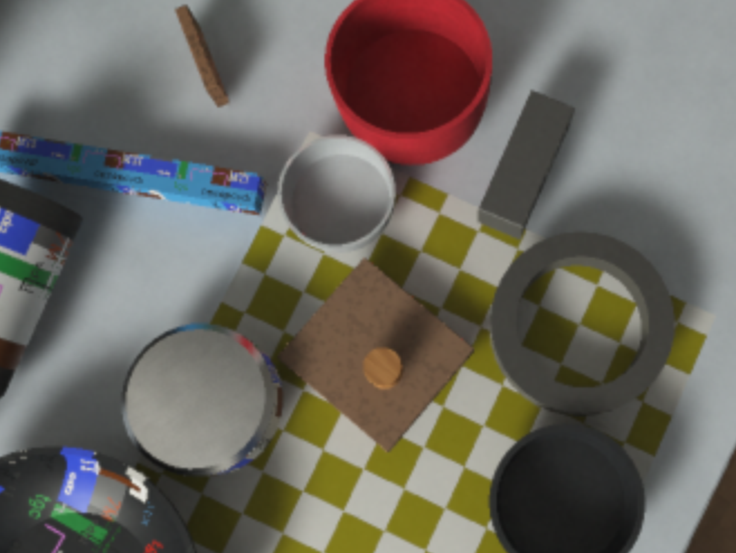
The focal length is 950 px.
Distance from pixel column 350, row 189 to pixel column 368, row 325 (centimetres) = 8.7 centimetres
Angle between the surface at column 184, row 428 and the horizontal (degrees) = 0°
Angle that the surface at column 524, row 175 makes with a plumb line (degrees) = 90°
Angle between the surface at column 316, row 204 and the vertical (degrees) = 90°
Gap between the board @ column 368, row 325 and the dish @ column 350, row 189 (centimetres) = 0.6 centimetres
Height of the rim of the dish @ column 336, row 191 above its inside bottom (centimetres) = 2.1 centimetres
